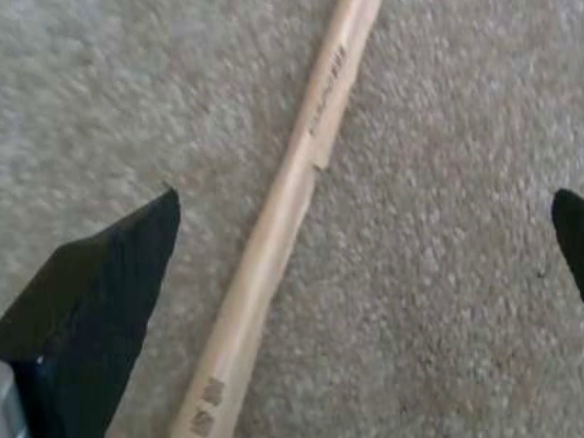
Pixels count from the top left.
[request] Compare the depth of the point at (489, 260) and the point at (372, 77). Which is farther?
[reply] The point at (372, 77)
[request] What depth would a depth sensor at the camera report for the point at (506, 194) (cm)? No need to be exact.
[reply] ~17 cm
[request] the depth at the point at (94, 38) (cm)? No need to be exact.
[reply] ~19 cm
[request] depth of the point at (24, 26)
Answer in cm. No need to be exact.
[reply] ~19 cm
